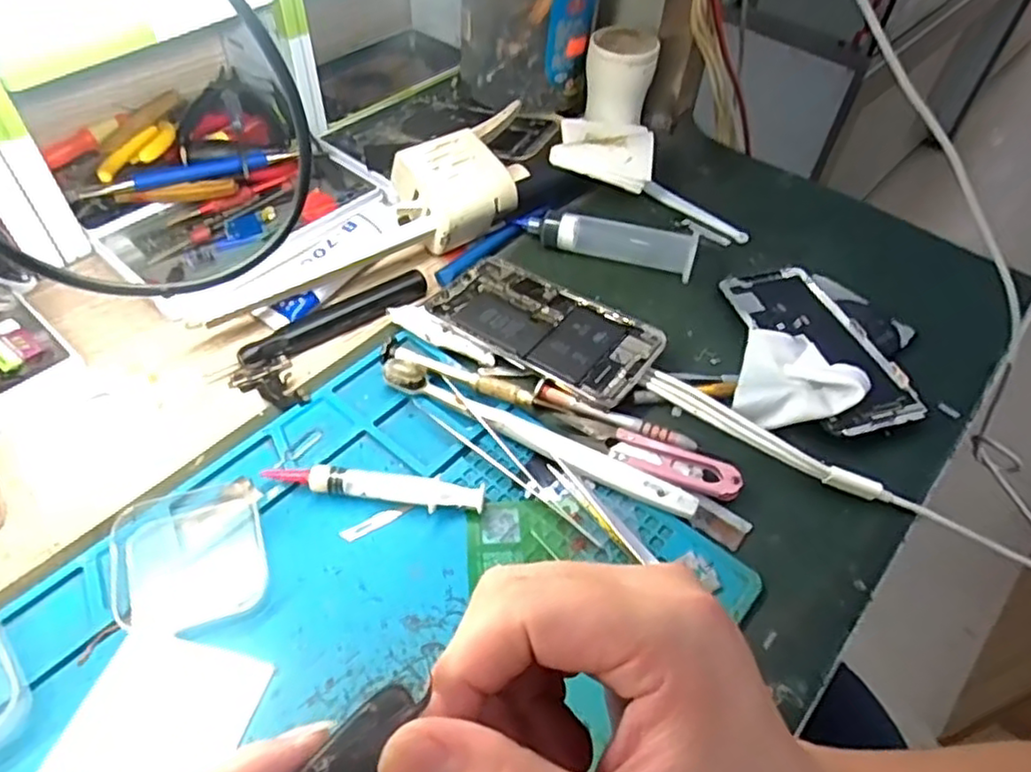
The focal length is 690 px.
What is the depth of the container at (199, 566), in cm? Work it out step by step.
Edge pixels: (109, 558), (267, 558)
Real size across the line of sight ~ 7.3 cm
Apparent size = 267 - 109 = 158 px
Distance from the camera = focal length * real size / apparent size = 690 * 7.3 / 158 = 31.9 cm
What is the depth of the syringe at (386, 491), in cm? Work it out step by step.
Edge pixels: (260, 471), (485, 503)
Real size across the line of sight ~ 11.4 cm
Apparent size = sqrt((485 - 260)**2 + (503 - 471)**2) = 227 px
Distance from the camera = focal length * real size / apparent size = 690 * 11.4 / 227 = 34.7 cm
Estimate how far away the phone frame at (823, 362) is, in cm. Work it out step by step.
Edge pixels: (732, 406), (927, 406)
Real size across the line of sight ~ 12.1 cm
Apparent size = 927 - 732 = 195 px
Distance from the camera = focal length * real size / apparent size = 690 * 12.1 / 195 = 42.8 cm
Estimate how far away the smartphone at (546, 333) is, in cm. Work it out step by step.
Edge pixels: (449, 284), (641, 379)
Real size across the line of sight ~ 13.3 cm
Apparent size = sqrt((641 - 449)**2 + (379 - 284)**2) = 214 px
Distance from the camera = focal length * real size / apparent size = 690 * 13.3 / 214 = 42.9 cm
